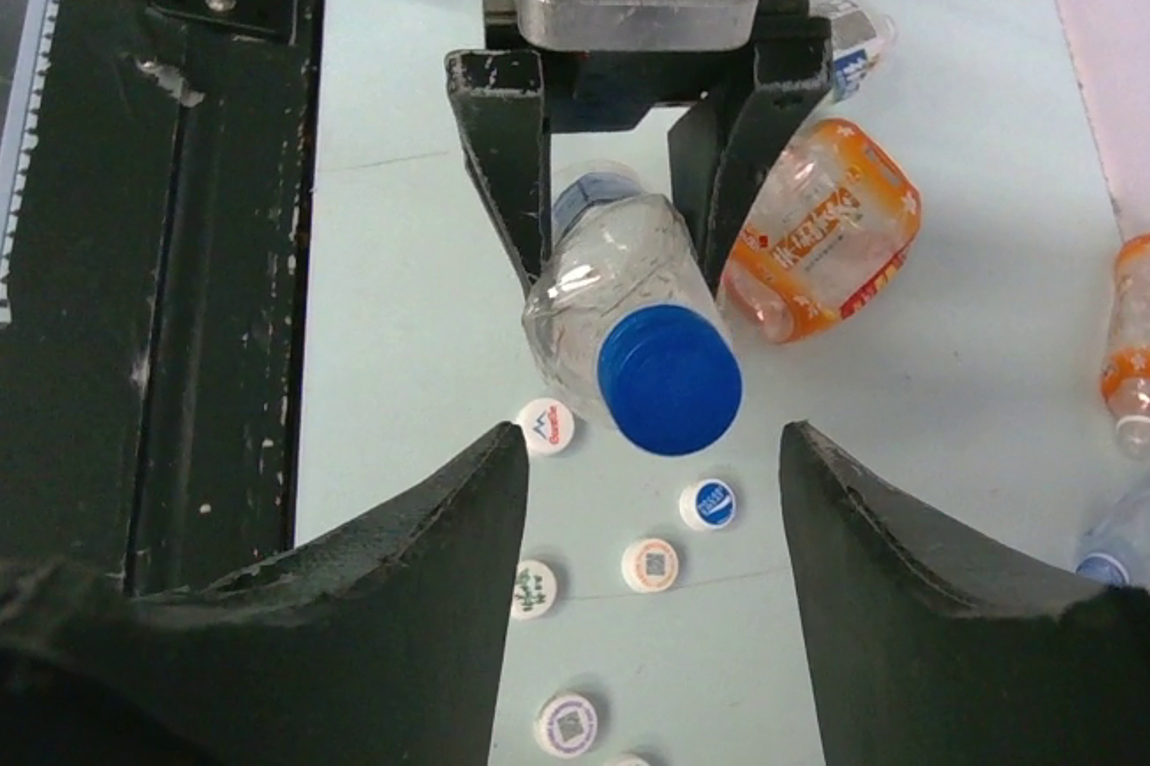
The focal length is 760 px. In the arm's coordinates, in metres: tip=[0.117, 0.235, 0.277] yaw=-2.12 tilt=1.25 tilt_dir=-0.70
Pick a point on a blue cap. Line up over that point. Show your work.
Blue cap: pixel (666, 365)
Spot straight below the gripper: (632, 444)
Offset right in the image ≈ 0.004 m
Offset up in the image ≈ 0.015 m
Image right, in the arm's axes = (cos(yaw), sin(yaw)) = (cos(-2.12), sin(-2.12)) = (-0.522, -0.853)
Image up, in the arm's axes = (-sin(yaw), cos(yaw)) = (0.853, -0.522)
Move = offset right · image right + offset up · image up = 0.004 · (-0.522, -0.853) + 0.015 · (0.853, -0.522) = (0.011, -0.011) m
New position = tip + move = (0.117, 0.235) + (0.011, -0.011) = (0.128, 0.224) m
Distance to move = √(0.011² + (-0.011)²) = 0.016 m
Lined up to begin with (within 0.02 m)? 0.016 < 0.02, so yes
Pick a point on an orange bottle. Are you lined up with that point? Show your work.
Orange bottle: pixel (837, 210)
Spot straight below the gripper: (632, 444)
Offset right in the image ≈ 0.228 m
Offset up in the image ≈ 0.212 m
Image right, in the arm's axes = (cos(yaw), sin(yaw)) = (cos(-2.12), sin(-2.12)) = (-0.522, -0.853)
Image up, in the arm's axes = (-sin(yaw), cos(yaw)) = (0.853, -0.522)
Move = offset right · image right + offset up · image up = 0.228 · (-0.522, -0.853) + 0.212 · (0.853, -0.522) = (0.062, -0.305) m
New position = tip + move = (0.117, 0.235) + (0.062, -0.305) = (0.179, -0.070) m
Distance to move = √(0.062² + (-0.305)²) = 0.311 m
Lined up (within 0.02 m)? 0.311 ≥ 0.02, so no
